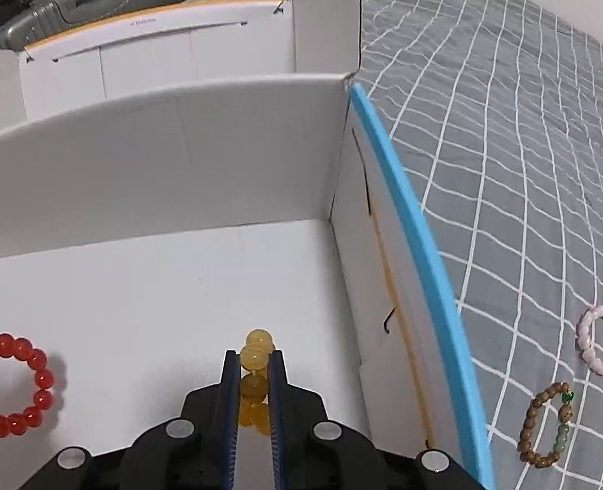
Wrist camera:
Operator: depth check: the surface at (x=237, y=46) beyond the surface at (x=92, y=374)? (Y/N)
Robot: Y
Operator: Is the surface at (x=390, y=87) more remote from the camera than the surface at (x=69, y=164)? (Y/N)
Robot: Y
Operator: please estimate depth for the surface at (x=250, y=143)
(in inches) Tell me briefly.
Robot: About 7.6 in from the camera.
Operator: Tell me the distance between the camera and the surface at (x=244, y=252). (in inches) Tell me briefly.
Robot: 9.6 in.
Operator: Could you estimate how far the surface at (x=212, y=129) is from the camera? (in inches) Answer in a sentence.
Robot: It's about 7.2 in away.
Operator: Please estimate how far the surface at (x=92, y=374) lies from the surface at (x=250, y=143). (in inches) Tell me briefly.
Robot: approx 7.0 in
